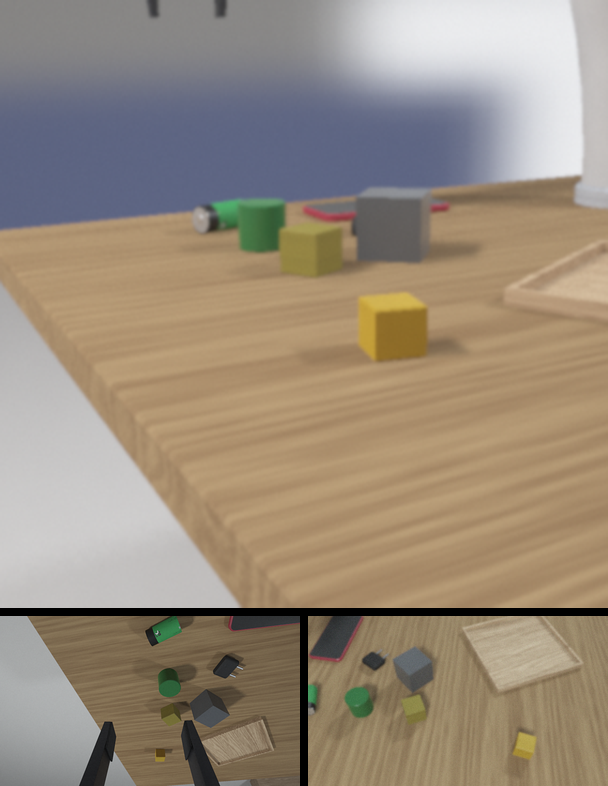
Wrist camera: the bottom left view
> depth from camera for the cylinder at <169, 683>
Around 27.7 centimeters.
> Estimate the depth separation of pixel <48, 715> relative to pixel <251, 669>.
118.8 centimeters.
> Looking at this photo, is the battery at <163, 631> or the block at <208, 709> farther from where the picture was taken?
The block is further away.
